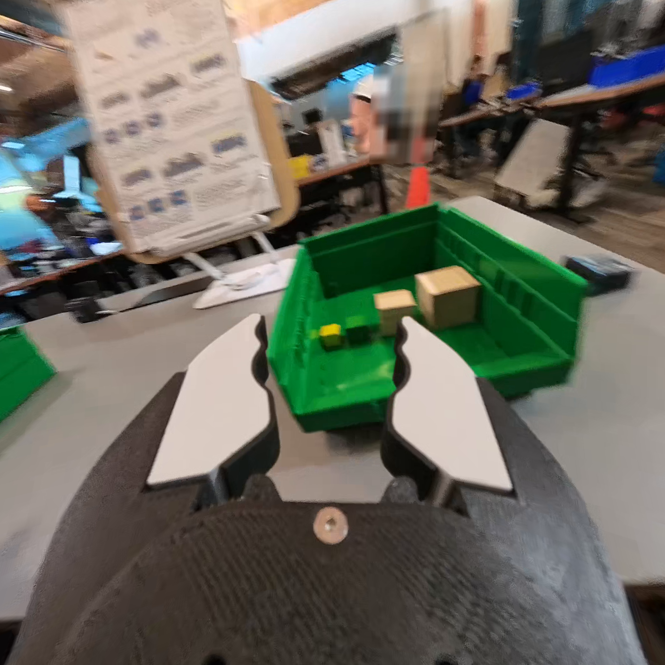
Prompt: At what distance from the camera does pixel <384, 402> appear? Give it in cm. Number only.
Response: 20.9

Prompt: Guess how far pixel <475, 139> is from the lens. Give it in cm. Number only.
Response: 388.4

Prompt: Tell me the distance from the camera to pixel <404, 183>. Give it in cm. Number only.
Response: 463.8

Prompt: camera to pixel <10, 368> distance pls
Give it in cm. Number only.
Response: 46.7

Prompt: I'd like the distance from the camera to pixel <512, 105>. Give it in cm. Number only.
Response: 321.5

Prompt: What is the direct line distance between pixel <512, 105> and pixel <404, 183>? Give it in cm. Number only.
Response: 167.9

Prompt: What is the direct line distance between pixel <10, 368> and pixel <425, 396>? Give it in cm. Number only.
Response: 68.5

Prompt: camera to pixel <203, 380> distance pls
Give it in cm. Number only.
Response: 8.7

